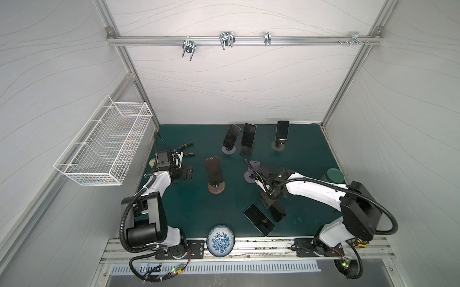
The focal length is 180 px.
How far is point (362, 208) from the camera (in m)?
0.476
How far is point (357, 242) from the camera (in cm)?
74.9
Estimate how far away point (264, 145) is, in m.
1.131
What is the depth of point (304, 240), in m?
0.772
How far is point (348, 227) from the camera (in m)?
0.476
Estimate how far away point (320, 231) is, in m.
0.672
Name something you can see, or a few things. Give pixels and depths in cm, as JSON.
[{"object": "black phone", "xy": [233, 133], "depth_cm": 101.1}, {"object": "black phone", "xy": [252, 212], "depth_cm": 84.9}, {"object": "black phone", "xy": [281, 124], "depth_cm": 103.4}, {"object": "black stand", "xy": [244, 150], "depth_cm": 110.6}, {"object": "wooden base phone stand", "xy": [218, 189], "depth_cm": 93.0}, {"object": "purple stand", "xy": [226, 151], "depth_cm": 110.6}]
